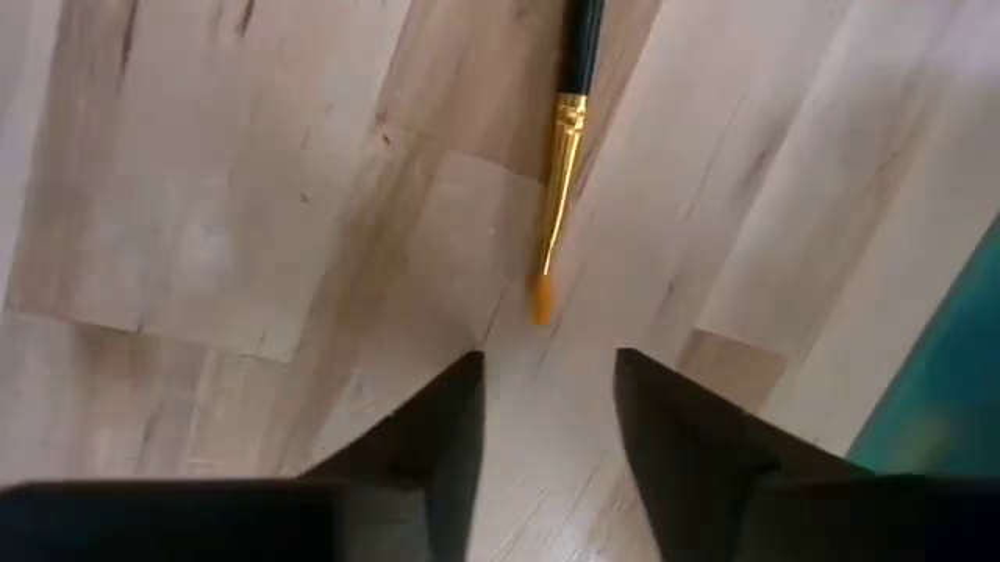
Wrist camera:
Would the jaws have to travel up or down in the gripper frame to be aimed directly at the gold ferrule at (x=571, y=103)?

up

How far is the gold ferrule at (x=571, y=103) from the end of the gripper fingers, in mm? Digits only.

54

